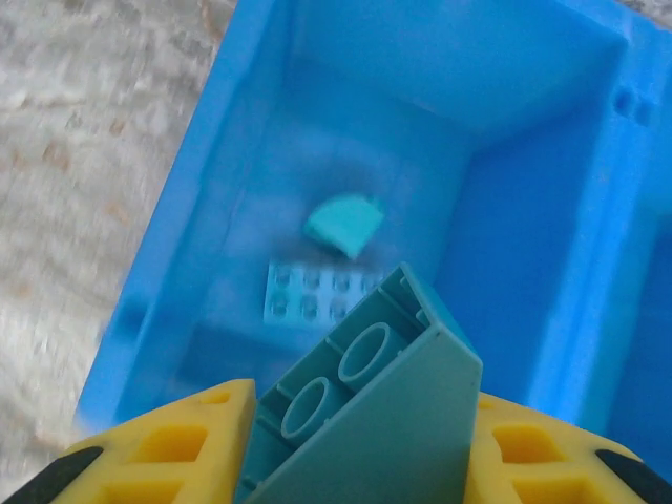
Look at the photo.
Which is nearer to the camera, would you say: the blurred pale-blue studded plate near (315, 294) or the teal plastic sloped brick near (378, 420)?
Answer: teal plastic sloped brick
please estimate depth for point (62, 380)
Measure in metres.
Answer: 0.216
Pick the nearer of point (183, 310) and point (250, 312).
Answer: point (183, 310)
